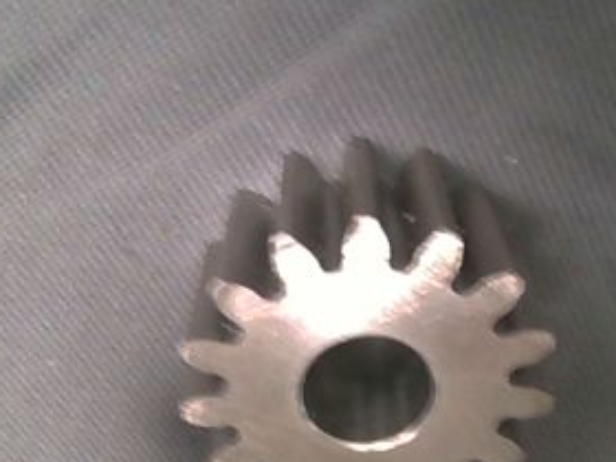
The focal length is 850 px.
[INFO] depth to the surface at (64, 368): 4.7 in
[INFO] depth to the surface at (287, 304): 3.5 in
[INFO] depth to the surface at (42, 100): 4.1 in
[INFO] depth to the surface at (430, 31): 3.9 in
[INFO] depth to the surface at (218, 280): 3.4 in
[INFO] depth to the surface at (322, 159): 4.2 in
